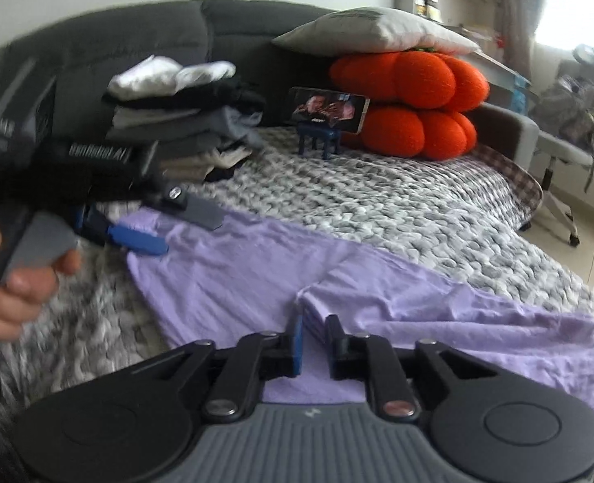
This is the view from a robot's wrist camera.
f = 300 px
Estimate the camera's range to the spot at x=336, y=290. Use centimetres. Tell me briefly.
In camera coordinates, the spot at x=336, y=290 has a depth of 20.4 cm.
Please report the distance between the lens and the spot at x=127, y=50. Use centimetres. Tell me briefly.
In camera coordinates, the spot at x=127, y=50 has a depth of 53.1 cm.
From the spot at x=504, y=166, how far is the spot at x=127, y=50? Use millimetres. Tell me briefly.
The spot at x=127, y=50 lies at a distance from the spot at x=504, y=166 of about 951 mm.
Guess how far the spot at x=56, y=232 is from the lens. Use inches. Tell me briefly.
In camera coordinates, the spot at x=56, y=232 has a depth of 5.9 in.
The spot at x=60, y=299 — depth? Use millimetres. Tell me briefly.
The depth of the spot at x=60, y=299 is 227 mm.
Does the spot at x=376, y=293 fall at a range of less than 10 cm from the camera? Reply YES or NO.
NO.
